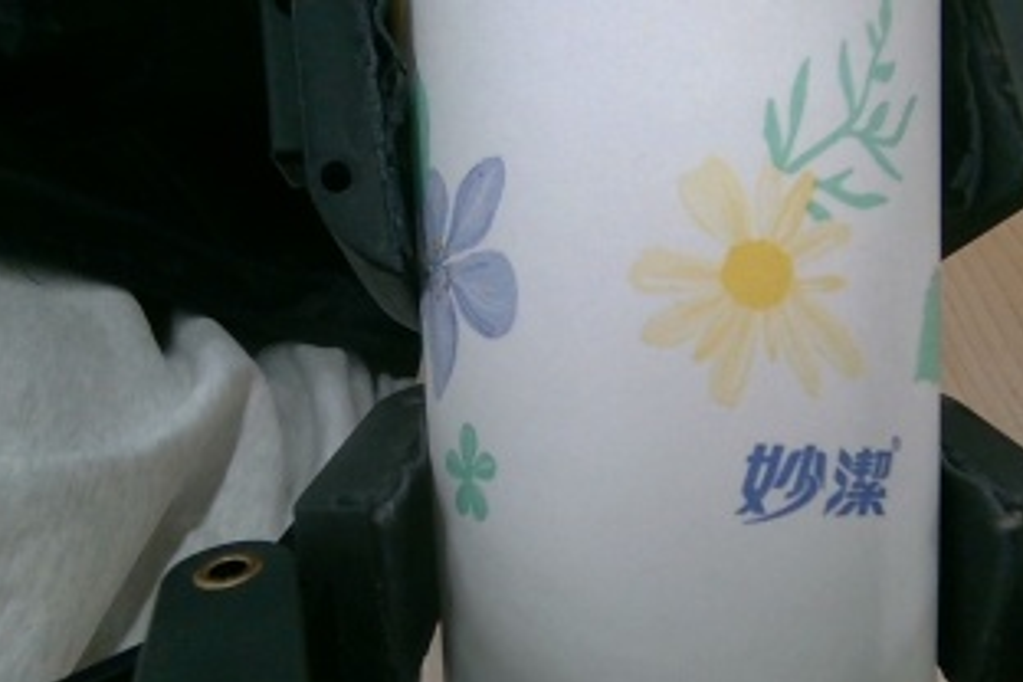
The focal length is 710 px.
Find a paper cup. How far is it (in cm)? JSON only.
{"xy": [677, 149], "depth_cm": 6.2}
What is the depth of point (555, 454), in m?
0.067
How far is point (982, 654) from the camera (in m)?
0.070
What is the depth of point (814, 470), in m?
0.066
